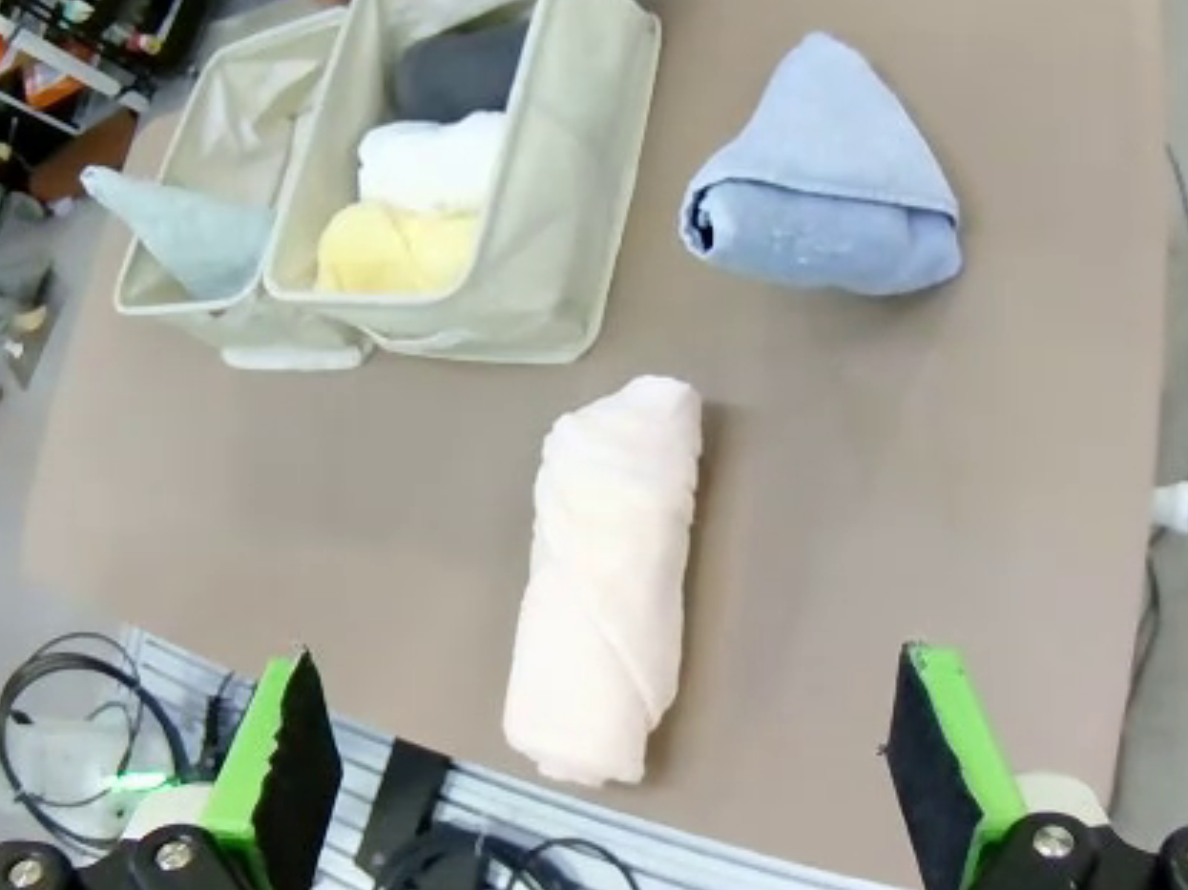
Of the two, the light blue towel located at (x=825, y=187) and the yellow towel located at (x=390, y=247), the farther is the yellow towel.
Of the white towel located at (x=436, y=161) and the pale pink towel located at (x=608, y=576), the one in front from the camera's view is the pale pink towel.
The depth of the dark grey towel located at (x=453, y=75) is 0.78 m.
The span of the light blue towel located at (x=825, y=187) from edge to edge is 0.14 m.
From the dark grey towel located at (x=453, y=75) to the pale pink towel located at (x=608, y=576) it is 0.41 m.
